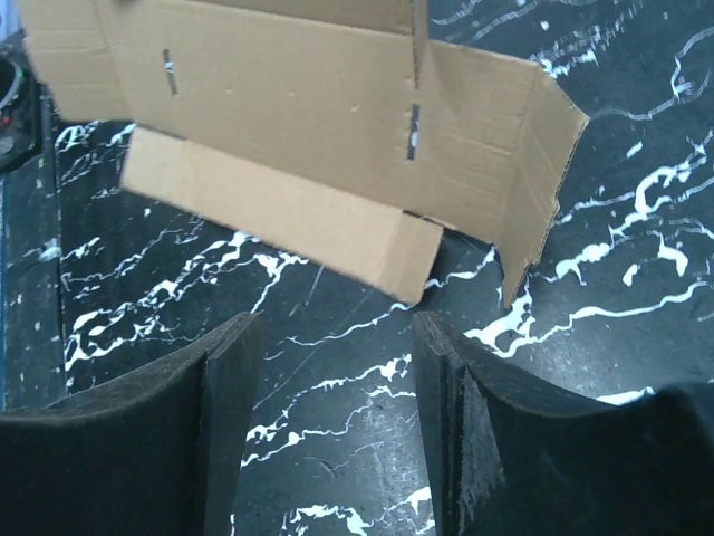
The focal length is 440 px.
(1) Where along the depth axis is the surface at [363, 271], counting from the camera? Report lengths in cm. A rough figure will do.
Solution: Approximately 26 centimetres.
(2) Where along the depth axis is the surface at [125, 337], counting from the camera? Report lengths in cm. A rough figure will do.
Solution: I'd estimate 32 centimetres.
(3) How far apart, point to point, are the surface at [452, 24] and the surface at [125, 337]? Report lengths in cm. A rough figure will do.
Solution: Close to 32 centimetres.
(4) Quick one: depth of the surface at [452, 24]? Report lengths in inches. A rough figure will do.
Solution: I'd estimate 12 inches.
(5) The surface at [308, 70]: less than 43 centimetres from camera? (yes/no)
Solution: Yes
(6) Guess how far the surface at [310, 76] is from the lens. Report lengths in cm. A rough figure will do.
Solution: 23 centimetres, roughly.
